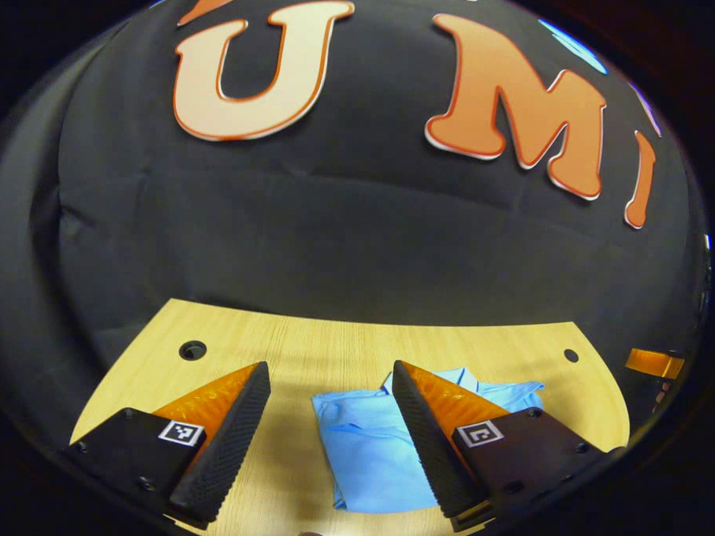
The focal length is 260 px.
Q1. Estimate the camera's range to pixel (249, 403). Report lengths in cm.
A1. roughly 9.8 cm

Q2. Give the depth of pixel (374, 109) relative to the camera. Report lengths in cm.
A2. roughly 28.0 cm

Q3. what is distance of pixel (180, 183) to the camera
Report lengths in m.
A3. roughly 0.319 m

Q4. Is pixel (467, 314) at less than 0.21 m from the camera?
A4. no

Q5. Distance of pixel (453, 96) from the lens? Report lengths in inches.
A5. roughly 10.0 in

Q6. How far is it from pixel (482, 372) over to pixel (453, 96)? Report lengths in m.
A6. roughly 0.527 m

